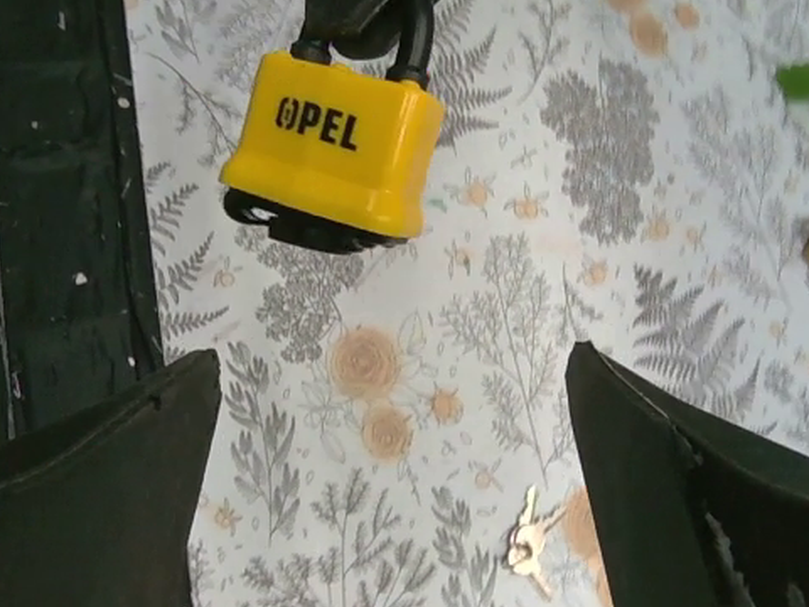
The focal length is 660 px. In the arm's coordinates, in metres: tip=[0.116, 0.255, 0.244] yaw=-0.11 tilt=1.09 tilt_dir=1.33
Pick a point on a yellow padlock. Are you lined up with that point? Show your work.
Yellow padlock: at (326, 167)
Going straight down, the gripper lands at: (298, 393)
Gap right in the image ≈ -0.017 m (measured in the arm's xy plane; from this camera angle, the point appears right of the landing spot)
Gap up in the image ≈ 0.042 m
Image right, in the arm's axes = (cos(yaw), sin(yaw)) = (cos(-0.11), sin(-0.11)) = (0.994, -0.110)
Image up, in the arm's axes = (-sin(yaw), cos(yaw)) = (0.110, 0.994)
Move = gap right × image right + gap up × image up = -0.017 × (0.994, -0.110) + 0.042 × (0.110, 0.994) = (-0.012, 0.044) m
New position = tip + move = (0.116, 0.255) + (-0.012, 0.044) = (0.104, 0.299) m
Distance to move = √((-0.012)² + 0.044²) = 0.046 m
Lined up (within 0.02 m)? 0.046 ≥ 0.02, so no
